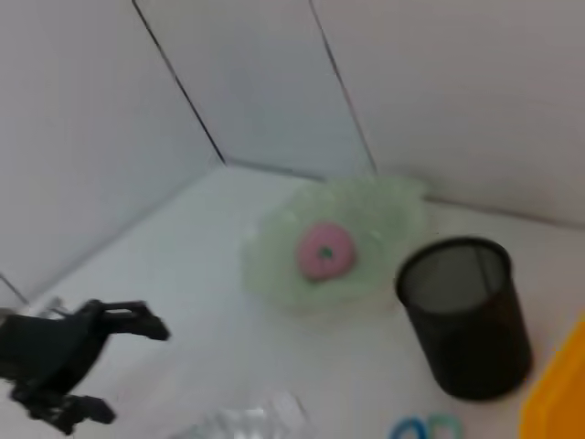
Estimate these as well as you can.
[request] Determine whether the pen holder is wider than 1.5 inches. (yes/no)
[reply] yes
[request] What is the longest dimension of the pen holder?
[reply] Maybe 4.8 inches.
